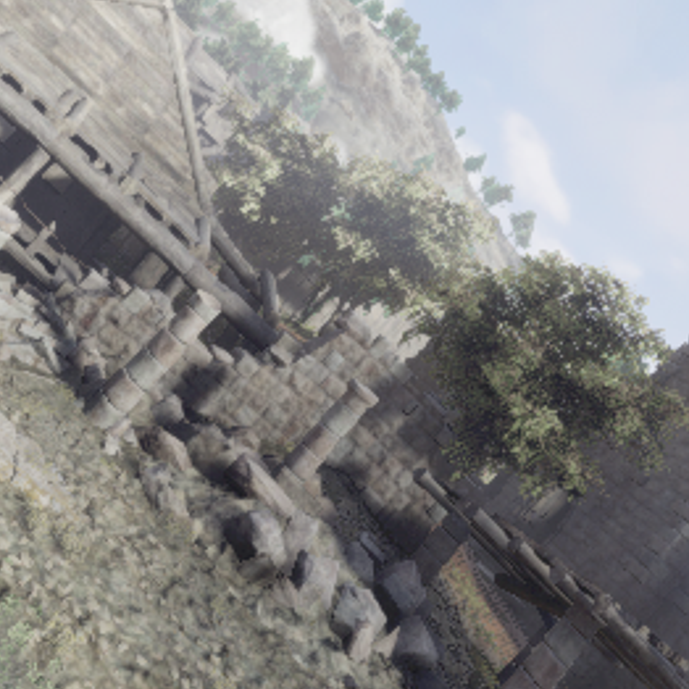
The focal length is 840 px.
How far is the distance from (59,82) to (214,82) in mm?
21832

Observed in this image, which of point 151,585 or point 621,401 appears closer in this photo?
point 151,585

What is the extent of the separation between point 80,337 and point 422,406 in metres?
7.74

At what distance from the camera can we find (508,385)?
59.8 feet

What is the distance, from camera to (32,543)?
1018 centimetres

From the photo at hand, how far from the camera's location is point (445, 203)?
31285 mm

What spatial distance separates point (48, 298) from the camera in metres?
15.9

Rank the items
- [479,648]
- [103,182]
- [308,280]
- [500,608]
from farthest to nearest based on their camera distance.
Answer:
[308,280], [500,608], [479,648], [103,182]

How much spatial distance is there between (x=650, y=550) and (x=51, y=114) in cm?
1922

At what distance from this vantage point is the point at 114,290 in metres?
16.3

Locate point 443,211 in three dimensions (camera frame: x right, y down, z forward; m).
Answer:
(3.48, -5.10, 31.03)

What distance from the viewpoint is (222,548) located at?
13332 millimetres

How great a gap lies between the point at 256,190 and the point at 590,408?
15.0 metres

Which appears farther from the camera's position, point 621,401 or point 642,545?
point 642,545

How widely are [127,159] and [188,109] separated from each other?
227 cm

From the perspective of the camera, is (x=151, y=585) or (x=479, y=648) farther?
(x=479, y=648)

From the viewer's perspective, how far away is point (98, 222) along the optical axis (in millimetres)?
19926

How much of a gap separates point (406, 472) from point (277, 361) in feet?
13.4

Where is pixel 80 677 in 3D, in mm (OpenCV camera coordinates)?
(-2768, 3299, 9118)

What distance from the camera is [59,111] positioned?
16.9 meters

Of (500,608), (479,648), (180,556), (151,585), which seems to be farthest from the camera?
(500,608)

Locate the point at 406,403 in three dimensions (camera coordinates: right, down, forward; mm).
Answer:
(1241, 1096, 19299)

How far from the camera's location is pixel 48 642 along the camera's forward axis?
905 centimetres
